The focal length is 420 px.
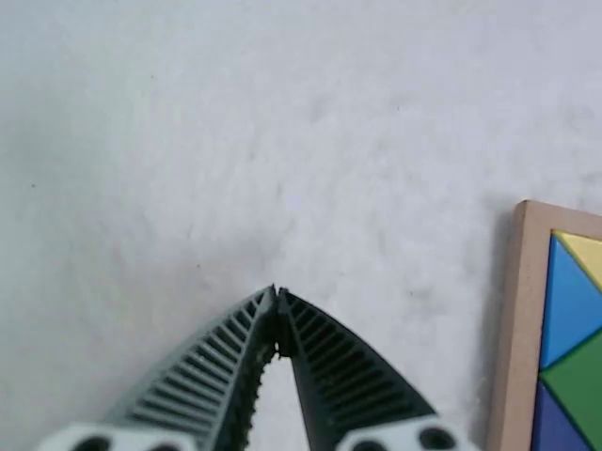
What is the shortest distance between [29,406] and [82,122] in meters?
0.106

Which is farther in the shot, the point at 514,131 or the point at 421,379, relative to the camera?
the point at 514,131

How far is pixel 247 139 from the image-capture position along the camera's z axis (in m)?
0.170

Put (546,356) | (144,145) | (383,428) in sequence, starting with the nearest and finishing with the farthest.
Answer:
(383,428)
(546,356)
(144,145)

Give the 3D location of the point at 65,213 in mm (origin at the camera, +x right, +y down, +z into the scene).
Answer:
(-89, -5, 161)

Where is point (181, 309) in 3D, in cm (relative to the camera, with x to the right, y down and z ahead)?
(-4.3, 3.0, 15.2)

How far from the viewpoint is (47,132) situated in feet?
0.557

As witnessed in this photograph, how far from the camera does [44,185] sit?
16.4cm

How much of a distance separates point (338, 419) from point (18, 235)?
5.51 inches

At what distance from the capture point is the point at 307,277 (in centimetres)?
15.6

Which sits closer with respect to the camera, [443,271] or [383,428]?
[383,428]

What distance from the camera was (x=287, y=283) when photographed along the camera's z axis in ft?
0.508

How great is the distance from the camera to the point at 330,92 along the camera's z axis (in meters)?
0.177

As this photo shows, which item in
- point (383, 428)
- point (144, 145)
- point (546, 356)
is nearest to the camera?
point (383, 428)

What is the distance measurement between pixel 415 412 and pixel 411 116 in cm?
12.5

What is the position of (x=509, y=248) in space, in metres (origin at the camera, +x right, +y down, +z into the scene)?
(0.078, 0.008, 0.160)

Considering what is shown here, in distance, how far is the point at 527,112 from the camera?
0.578 feet

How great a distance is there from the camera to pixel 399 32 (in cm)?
18.6

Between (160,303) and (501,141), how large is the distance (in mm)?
147

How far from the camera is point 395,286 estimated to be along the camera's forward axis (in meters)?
0.155

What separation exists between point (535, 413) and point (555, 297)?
1.55 inches

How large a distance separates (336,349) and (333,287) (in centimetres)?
5.5

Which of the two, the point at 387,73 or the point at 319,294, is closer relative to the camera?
the point at 319,294
